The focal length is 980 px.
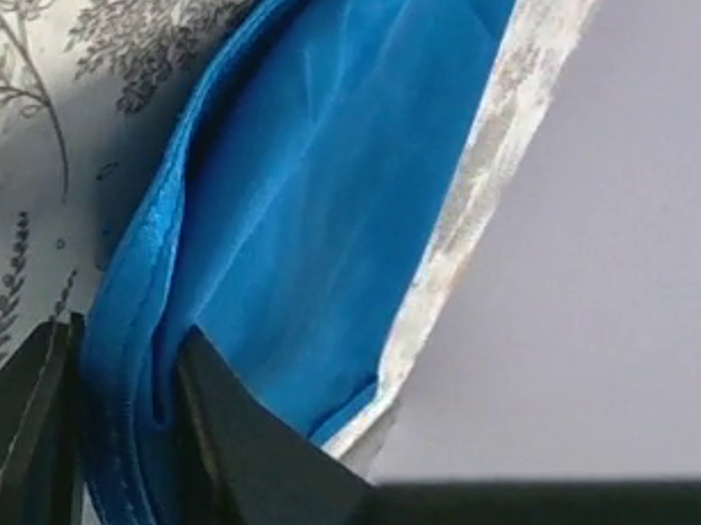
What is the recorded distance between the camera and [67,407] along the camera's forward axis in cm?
11.8

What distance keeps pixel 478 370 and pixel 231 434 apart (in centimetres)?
79.0

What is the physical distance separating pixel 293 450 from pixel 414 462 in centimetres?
83.2

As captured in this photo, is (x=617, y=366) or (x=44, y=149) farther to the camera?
(x=617, y=366)

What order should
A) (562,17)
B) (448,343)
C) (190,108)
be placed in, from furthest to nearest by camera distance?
(448,343)
(562,17)
(190,108)

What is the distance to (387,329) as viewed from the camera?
33.7cm

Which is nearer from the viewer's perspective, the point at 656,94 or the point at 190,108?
the point at 190,108

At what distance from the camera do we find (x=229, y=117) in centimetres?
17.7

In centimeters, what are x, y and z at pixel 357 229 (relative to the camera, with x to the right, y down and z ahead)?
(0.1, -0.9, 28.2)

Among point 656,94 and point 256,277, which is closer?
point 256,277

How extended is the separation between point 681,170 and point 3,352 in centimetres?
71.2

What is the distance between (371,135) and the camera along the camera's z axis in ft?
0.838

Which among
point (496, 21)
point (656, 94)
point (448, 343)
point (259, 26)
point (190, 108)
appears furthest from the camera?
point (448, 343)

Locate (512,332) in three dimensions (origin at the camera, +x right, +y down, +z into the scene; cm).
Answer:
(12.8, 5.6, 86.2)

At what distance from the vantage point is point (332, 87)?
19.7cm

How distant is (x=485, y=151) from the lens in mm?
579

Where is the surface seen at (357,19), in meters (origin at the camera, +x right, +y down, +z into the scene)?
(0.001, -0.049, 0.202)

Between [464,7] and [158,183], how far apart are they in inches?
5.54

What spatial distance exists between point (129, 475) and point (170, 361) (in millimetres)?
17

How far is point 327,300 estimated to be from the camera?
0.286m

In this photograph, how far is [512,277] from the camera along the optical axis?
85.3 centimetres

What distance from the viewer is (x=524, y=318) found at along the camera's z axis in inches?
33.68

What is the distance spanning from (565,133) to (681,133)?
0.081 meters
